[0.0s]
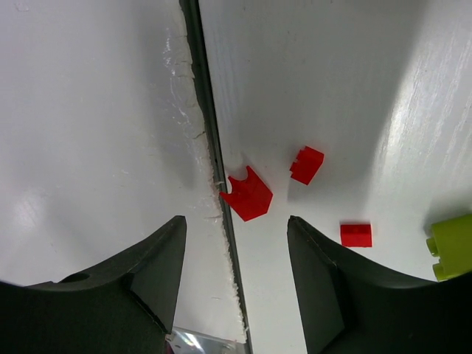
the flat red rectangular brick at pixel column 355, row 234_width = 16 millimetres.
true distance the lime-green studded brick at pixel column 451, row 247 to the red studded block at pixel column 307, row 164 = 74 millimetres.
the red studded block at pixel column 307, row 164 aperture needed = 11 millimetres.
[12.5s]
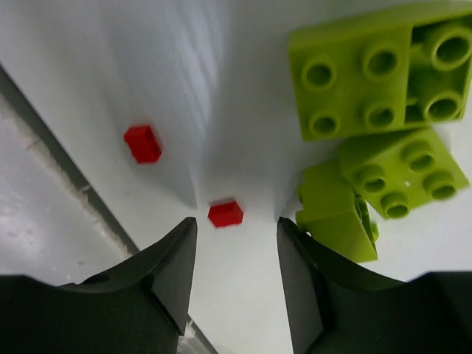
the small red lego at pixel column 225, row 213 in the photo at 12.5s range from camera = 149 millimetres.
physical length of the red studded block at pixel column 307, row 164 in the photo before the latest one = 17 millimetres.
